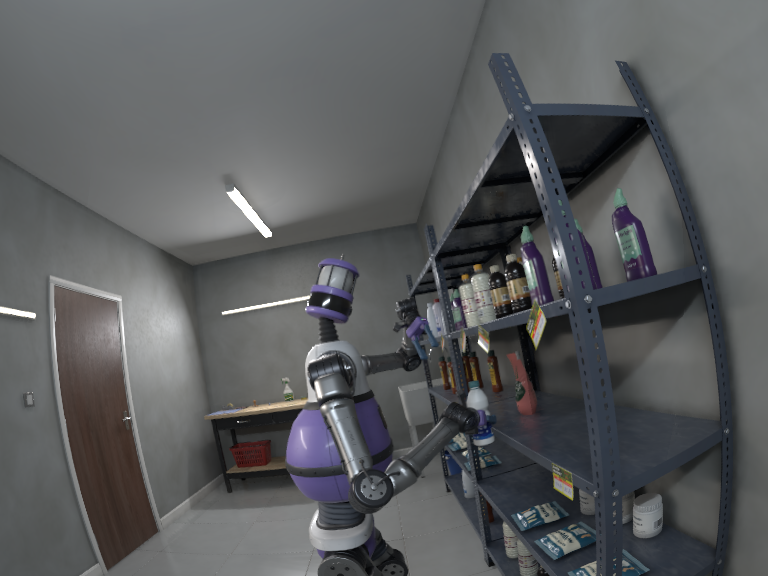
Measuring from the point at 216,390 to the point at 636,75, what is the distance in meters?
4.71

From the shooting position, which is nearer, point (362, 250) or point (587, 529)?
point (587, 529)

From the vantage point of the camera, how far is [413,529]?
7.306 feet

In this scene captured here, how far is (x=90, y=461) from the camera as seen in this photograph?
1.89m

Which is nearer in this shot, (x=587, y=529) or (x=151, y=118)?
(x=587, y=529)

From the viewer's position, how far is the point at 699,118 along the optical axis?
585 mm

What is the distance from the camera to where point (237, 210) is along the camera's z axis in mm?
3229

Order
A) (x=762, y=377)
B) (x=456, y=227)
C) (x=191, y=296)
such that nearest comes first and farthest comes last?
(x=762, y=377), (x=456, y=227), (x=191, y=296)

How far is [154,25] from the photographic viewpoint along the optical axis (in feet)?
3.77

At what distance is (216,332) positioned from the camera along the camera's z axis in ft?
14.11

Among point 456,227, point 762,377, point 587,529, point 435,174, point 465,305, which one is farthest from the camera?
point 435,174

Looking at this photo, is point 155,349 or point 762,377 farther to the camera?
point 155,349

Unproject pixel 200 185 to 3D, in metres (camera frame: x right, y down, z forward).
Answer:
(-1.403, -0.784, 2.627)

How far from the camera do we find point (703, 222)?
2.155 ft

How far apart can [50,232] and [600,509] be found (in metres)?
3.13

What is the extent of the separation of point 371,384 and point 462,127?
2992 millimetres

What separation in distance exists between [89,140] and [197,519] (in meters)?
3.11

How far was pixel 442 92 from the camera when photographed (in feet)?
6.99

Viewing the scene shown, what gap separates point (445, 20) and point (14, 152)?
2.59 metres

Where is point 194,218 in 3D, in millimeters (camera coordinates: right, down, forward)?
(-1726, -633, 3157)

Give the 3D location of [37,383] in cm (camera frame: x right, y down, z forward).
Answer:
(-210.4, 58.0, 159.7)

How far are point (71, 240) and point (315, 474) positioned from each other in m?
2.56

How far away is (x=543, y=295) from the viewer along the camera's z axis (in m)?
0.93
